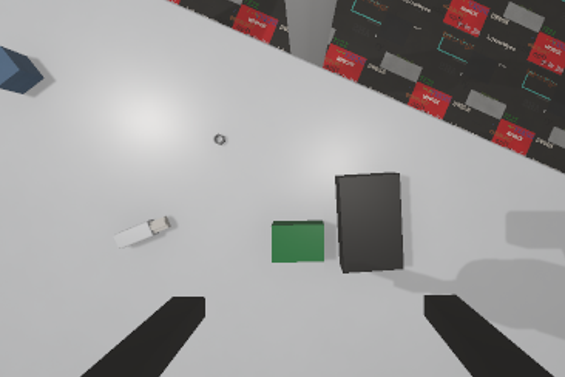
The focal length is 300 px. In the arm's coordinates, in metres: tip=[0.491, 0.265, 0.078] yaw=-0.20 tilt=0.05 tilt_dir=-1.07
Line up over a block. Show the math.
Block: pixel (297, 241)
Where the gripper would land: (307, 227)
Gap right in the picture ≈ -0.011 m
Gap up in the picture ≈ -0.013 m
Picture right, in the arm's axes = (cos(yaw), sin(yaw)) = (cos(-0.20), sin(-0.20)) = (0.980, -0.199)
Picture up, in the arm's axes = (-sin(yaw), cos(yaw)) = (0.199, 0.980)
Move = gap right × picture right + gap up × picture up = -0.011 × (0.980, -0.199) + (-0.013) × (0.199, 0.980) = (-0.013, -0.011) m
New position = tip + move = (0.491, 0.265) + (-0.013, -0.011) = (0.478, 0.254) m
Length of the move = √((-0.013)² + (-0.011)²) = 0.017 m
Lined up before moving (within 0.02 m)? 0.017 < 0.02, so yes
